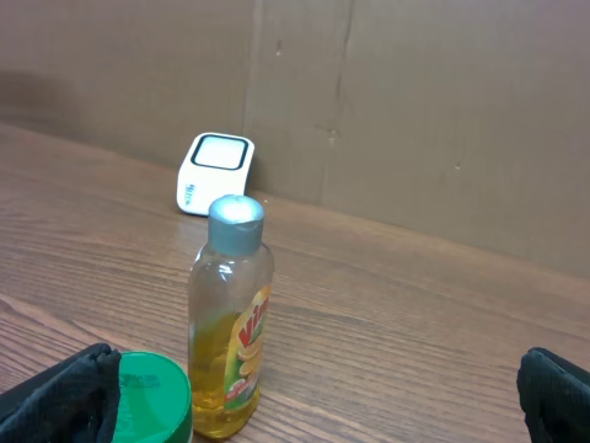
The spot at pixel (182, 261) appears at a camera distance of 0.46 metres.
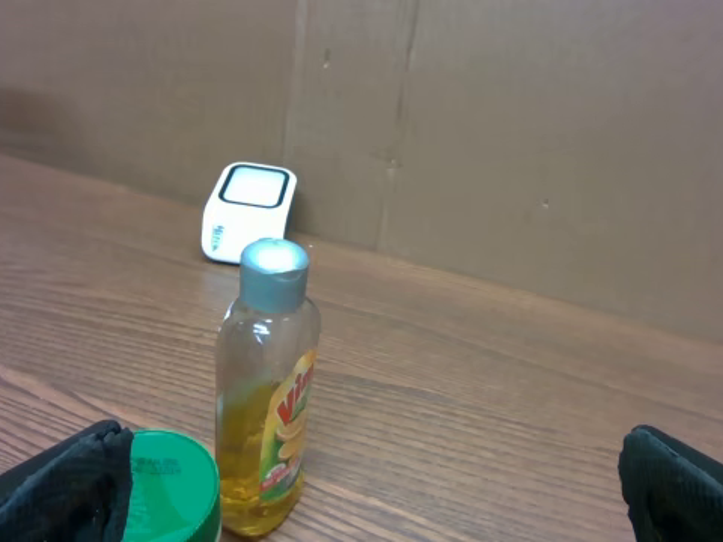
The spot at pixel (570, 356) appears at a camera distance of 0.49 metres.
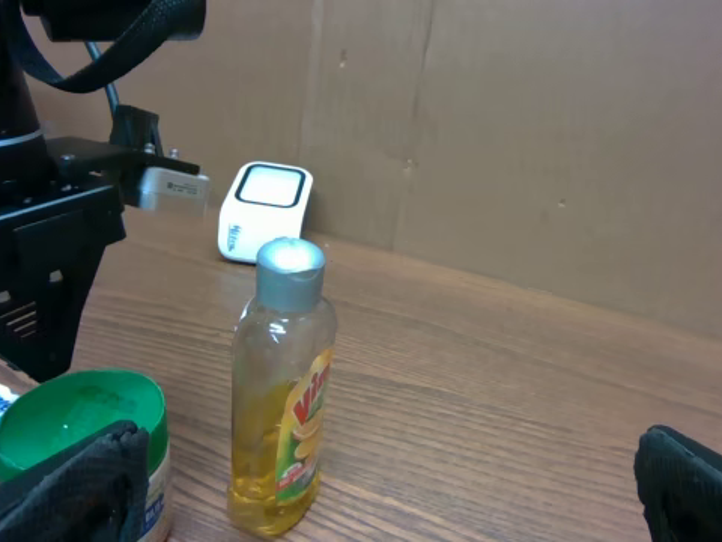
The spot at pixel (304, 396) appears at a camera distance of 0.24 metres.
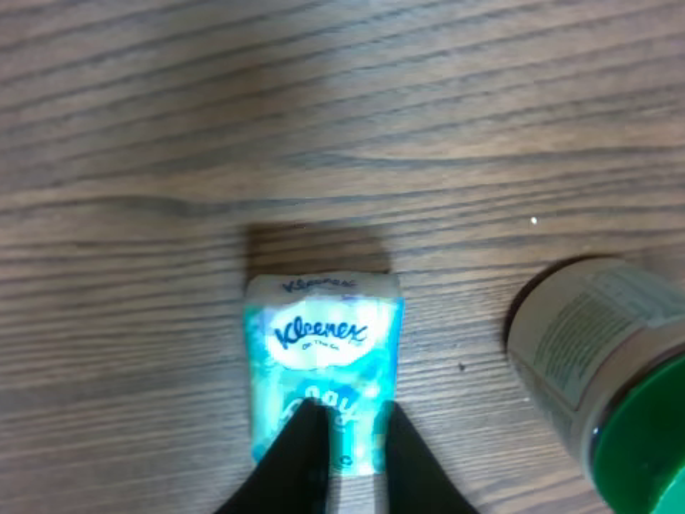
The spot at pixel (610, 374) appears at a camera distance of 0.13 metres.
